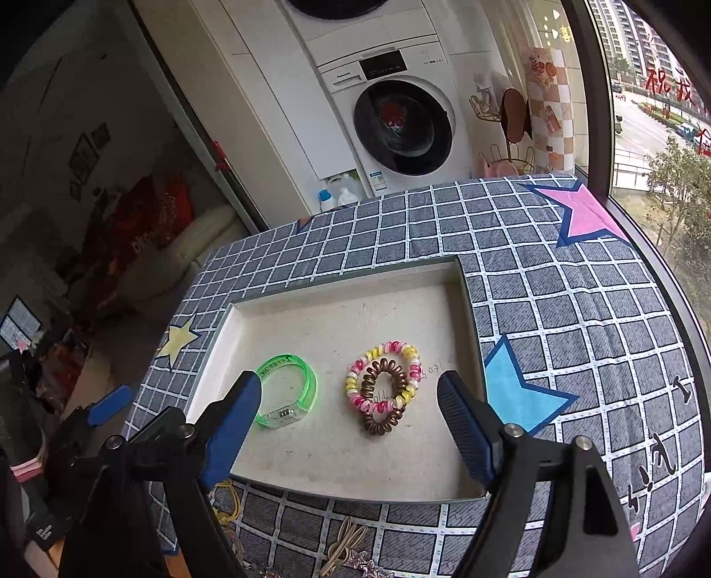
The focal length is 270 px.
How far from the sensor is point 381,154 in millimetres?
1209

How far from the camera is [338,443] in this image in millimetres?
203

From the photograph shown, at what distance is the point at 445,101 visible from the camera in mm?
953

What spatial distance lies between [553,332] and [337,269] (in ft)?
0.879

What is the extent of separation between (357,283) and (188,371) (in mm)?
280

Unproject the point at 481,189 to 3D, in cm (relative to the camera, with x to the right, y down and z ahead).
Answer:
(20.4, -17.5, 35.6)

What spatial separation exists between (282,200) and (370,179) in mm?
506

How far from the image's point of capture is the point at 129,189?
5.856ft

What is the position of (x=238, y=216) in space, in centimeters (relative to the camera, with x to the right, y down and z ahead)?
(-59.5, -47.5, 135.2)

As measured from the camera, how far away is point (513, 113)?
72.3 cm

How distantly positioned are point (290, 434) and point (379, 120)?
1.292 meters

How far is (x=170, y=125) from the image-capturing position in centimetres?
150.9

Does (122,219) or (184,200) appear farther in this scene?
(122,219)

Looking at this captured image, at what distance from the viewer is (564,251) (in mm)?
231

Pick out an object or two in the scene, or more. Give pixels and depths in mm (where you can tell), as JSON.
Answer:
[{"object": "pink-and-yellow coil hair tie", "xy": [385, 348]}, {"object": "shallow white tray", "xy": [213, 355], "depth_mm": 304}, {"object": "brown coil hair tie", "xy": [382, 418]}, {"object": "tablecloth", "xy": [577, 311], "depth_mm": 185}, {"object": "green bangle", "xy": [310, 378]}]

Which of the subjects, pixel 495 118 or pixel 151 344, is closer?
pixel 495 118

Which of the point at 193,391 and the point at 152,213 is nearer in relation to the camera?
the point at 193,391

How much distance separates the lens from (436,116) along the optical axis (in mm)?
886
